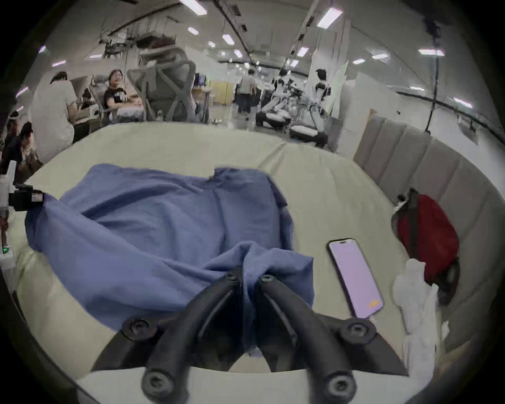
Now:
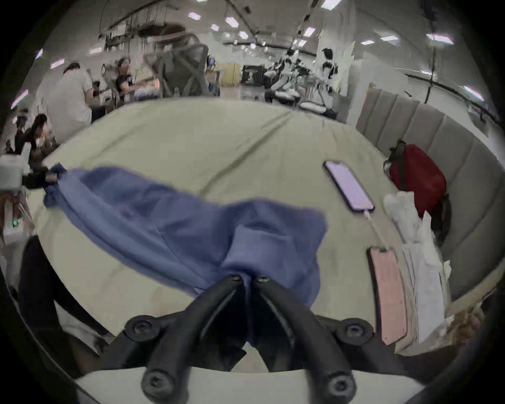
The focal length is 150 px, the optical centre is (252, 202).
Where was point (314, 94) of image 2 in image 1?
[305, 116]
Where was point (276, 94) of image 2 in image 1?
[267, 116]
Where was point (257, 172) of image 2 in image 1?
hidden
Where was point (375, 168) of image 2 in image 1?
[383, 226]
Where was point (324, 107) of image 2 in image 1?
[316, 130]
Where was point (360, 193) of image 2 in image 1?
[369, 290]
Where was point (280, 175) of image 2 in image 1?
hidden
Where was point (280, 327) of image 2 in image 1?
on the gripper
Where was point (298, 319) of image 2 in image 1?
on the gripper
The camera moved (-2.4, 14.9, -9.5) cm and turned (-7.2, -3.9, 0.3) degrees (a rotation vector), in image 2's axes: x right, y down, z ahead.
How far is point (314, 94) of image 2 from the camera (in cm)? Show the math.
Match in image 1: (305, 116)
Lens distortion: too large to triangulate
Depth ≈ 262.4 cm
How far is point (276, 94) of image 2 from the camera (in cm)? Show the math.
Match in image 1: (267, 116)
Lens distortion: too large to triangulate
Depth ≈ 280.0 cm
